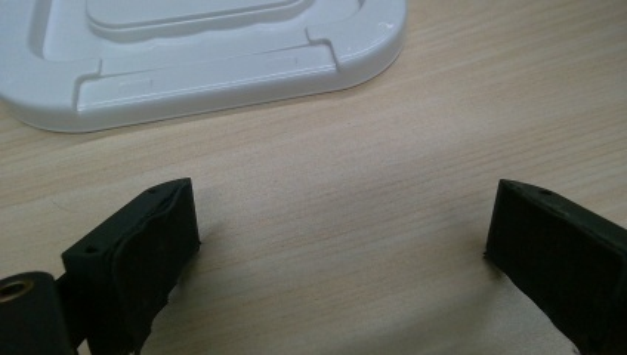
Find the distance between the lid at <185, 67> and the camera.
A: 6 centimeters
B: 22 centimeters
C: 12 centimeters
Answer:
C
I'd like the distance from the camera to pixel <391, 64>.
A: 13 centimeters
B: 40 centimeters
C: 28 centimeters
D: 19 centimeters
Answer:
A
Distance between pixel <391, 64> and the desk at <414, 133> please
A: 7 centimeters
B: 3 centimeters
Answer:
B
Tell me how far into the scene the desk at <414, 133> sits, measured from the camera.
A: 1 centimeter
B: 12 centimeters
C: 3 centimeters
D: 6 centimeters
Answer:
B
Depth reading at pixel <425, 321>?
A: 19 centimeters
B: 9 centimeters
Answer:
B
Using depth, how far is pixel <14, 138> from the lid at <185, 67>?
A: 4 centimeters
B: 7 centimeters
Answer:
B
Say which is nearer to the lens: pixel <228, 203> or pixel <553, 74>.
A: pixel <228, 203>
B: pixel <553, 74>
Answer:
A
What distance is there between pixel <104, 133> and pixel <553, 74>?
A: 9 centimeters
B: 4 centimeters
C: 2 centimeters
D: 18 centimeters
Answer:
D
